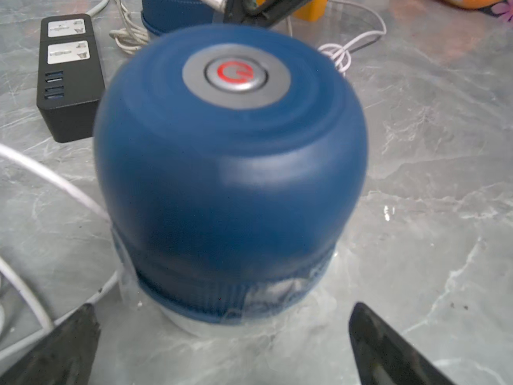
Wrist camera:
The black power strip: still ahead of the fingertips after they advance 10 cm in the direction they face? Reply YES or NO.
Answer: YES
Which way should the end effector shift to line up with the black power strip, left or right?
Answer: left
does the gripper's pointing line pass within 4 cm of the round grey button near (234, 73)
Reply YES or NO.
Answer: NO
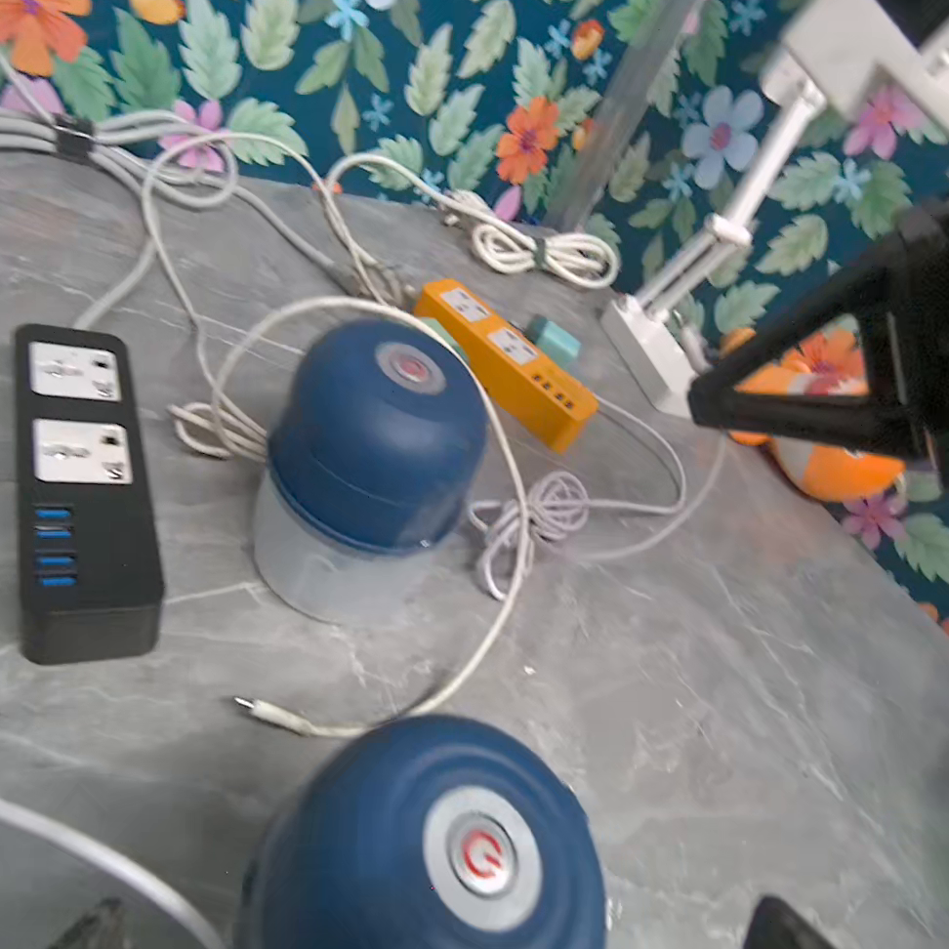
The orange power strip near (526, 382): still ahead of the fingertips after they advance 60 cm in the direction they face? Reply YES or NO.
Answer: NO
Which way should the end effector shift to line up with the black power strip near (90, 573), left or right?
Answer: left
